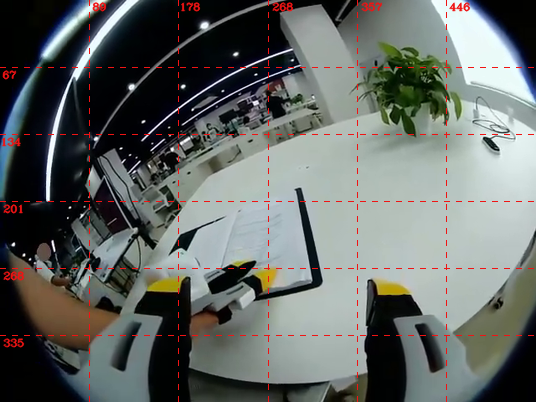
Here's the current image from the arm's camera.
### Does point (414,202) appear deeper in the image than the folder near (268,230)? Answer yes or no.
no

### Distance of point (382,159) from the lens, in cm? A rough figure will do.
44 cm

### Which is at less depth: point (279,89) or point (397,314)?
point (397,314)

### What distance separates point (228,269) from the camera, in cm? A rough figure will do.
28 cm

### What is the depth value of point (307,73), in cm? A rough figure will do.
227 cm

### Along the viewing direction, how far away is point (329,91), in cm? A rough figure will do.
220 cm

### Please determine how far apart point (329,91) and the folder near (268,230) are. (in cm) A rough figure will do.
268 cm

